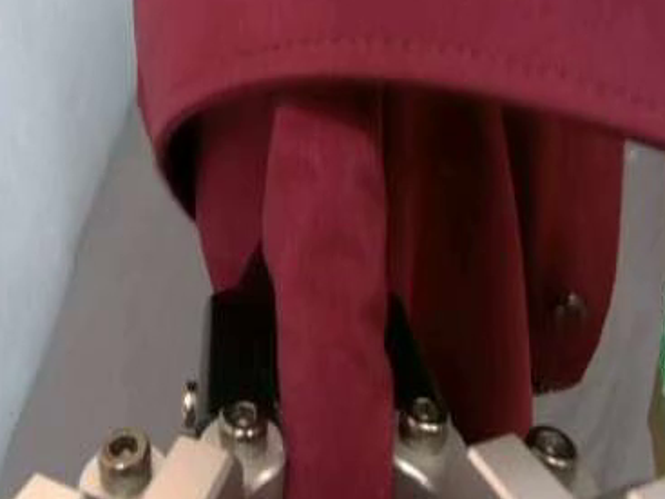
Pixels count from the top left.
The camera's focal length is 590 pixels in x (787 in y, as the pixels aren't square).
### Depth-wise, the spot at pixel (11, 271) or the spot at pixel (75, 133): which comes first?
the spot at pixel (11, 271)

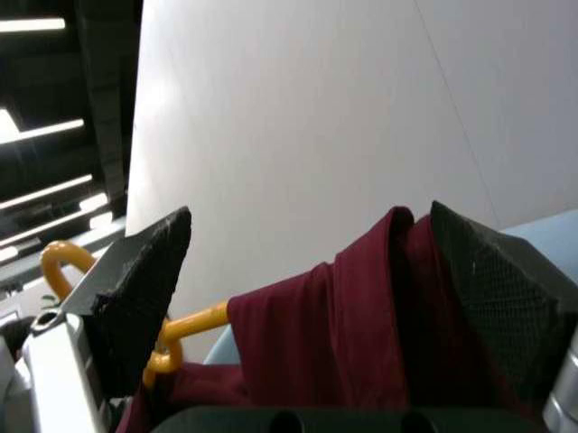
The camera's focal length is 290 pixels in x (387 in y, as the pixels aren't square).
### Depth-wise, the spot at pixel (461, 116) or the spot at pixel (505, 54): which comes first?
the spot at pixel (505, 54)

